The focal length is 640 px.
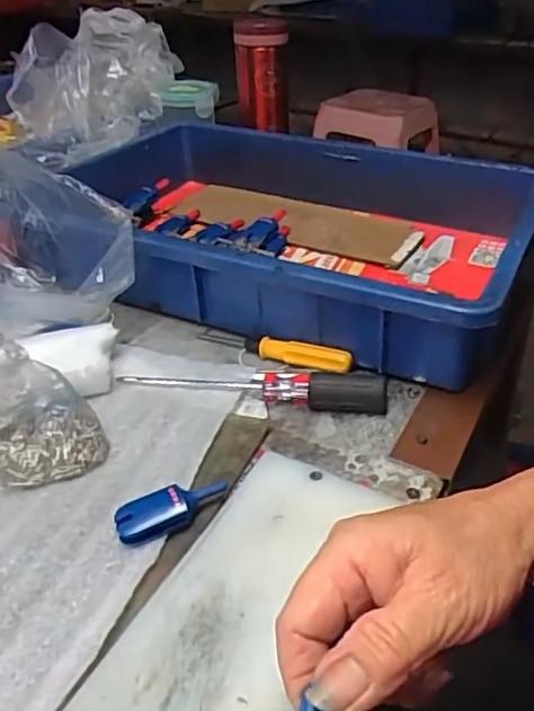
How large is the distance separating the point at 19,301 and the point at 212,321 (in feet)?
0.448

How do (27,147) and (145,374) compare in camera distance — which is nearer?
(145,374)

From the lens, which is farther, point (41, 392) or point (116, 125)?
point (116, 125)

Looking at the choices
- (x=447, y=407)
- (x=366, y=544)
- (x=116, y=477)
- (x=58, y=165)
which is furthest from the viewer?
(x=58, y=165)

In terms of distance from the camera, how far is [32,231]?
51.9 centimetres

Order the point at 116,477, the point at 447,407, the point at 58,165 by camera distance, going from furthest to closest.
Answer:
1. the point at 58,165
2. the point at 447,407
3. the point at 116,477

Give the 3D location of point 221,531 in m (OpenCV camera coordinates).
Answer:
(-0.022, 0.087, 0.333)

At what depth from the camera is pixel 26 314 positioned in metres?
0.454

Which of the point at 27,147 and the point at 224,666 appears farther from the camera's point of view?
the point at 27,147

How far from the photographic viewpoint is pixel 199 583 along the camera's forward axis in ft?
1.017

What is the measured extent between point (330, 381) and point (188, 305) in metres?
0.142

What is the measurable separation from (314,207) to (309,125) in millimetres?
2183

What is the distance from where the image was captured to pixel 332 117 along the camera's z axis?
1.811 metres

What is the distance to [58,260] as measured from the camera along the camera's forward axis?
521mm

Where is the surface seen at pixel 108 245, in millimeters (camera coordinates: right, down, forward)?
(-120, -85, 491)

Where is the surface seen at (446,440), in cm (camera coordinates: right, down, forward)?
(10.9, 5.1, 38.7)

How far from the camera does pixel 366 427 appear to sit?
40.2 cm

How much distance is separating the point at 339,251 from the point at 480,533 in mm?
397

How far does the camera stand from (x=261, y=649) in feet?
0.924

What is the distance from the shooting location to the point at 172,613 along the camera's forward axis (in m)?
0.299

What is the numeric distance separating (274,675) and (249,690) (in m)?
0.011

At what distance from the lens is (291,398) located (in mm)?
423

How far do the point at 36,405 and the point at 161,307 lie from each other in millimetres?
153
